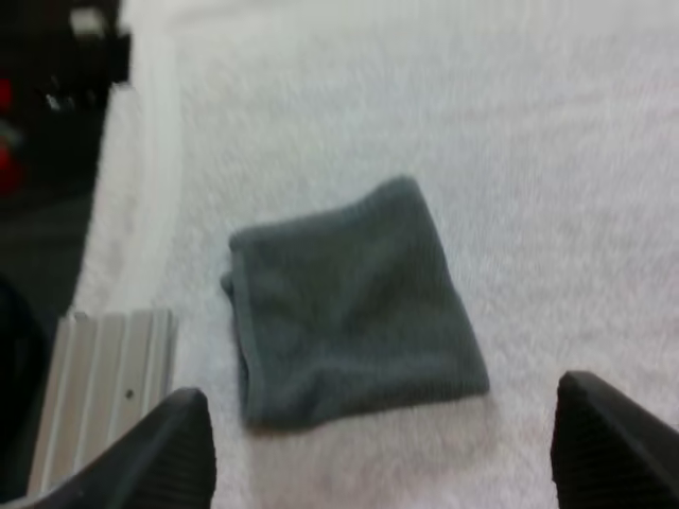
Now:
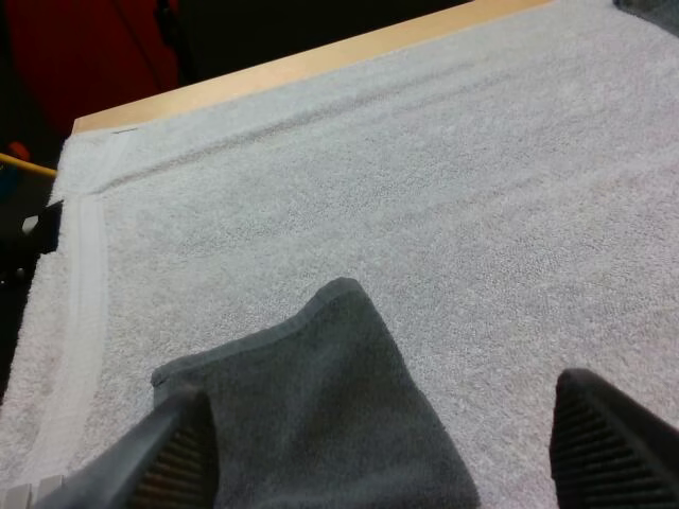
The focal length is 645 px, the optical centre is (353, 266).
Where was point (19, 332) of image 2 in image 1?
[98, 164]
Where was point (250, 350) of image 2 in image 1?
[314, 229]
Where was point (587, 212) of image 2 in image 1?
[637, 140]
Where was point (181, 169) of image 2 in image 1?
[251, 14]
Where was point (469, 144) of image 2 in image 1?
[541, 41]
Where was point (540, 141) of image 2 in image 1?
[611, 51]
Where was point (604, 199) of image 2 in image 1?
[656, 129]
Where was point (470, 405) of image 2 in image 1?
[495, 308]
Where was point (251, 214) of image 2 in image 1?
[318, 81]
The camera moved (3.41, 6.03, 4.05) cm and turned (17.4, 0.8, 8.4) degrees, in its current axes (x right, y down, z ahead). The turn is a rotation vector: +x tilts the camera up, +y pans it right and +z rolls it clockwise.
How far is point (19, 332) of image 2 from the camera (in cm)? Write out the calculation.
Same point in image 1: (98, 164)
Lens distortion: small
With the camera's turn undone = (98, 164) rotated by (-17.4, -0.8, -8.4) degrees = (88, 400)
Shift in x = 88 - 19 = 69 px
Pixels from centre = 88 - 353 = -265 px
Depth = (focal length * move right - pixels from centre * move ahead) / shift = (645 * 3.41 - (-265) * 4.05) / 69 = (2199.45 - (-1073.25)) / 69 = 3272.7 / 69 = 47.4 cm
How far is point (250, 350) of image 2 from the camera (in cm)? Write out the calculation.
Same point in image 1: (314, 229)
Lens distortion: small
With the camera's turn undone = (314, 229) rotated by (-17.4, -0.8, -8.4) degrees = (313, 435)
Shift in y = 435 - 350 = 85 px
Pixels from centre = 435 - 266 = 169 px
Depth = (focal length * move down - pixels from centre * move ahead) / shift = (645 * 6.03 - 169 * 4.05) / 85 = (3889.35 - 684.45) / 85 = 3204.9 / 85 = 37.7 cm
